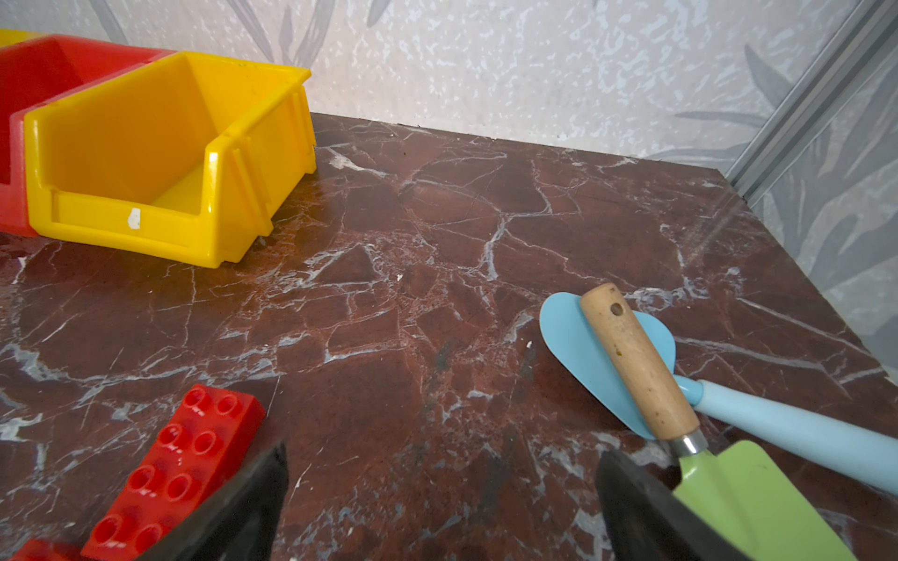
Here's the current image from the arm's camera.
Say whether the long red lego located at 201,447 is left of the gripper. Yes
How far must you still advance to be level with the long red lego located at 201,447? 3.6 centimetres
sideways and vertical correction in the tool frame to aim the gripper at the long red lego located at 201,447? Left: 10.5 centimetres, then down: 3.9 centimetres
